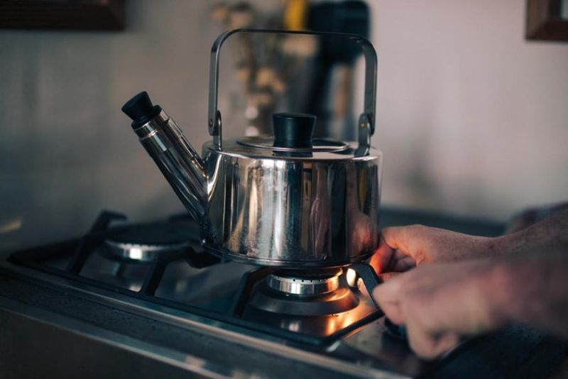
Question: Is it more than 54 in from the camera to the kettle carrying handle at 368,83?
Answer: nope

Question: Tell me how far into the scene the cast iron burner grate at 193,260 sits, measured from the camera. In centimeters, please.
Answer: around 101.1 cm

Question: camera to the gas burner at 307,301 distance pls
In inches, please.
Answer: around 38.2 in

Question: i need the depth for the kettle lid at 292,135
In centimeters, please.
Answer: around 98.2 cm

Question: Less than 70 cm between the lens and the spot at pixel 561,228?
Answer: nope

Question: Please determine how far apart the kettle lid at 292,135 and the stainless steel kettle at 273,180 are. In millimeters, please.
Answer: around 77 mm

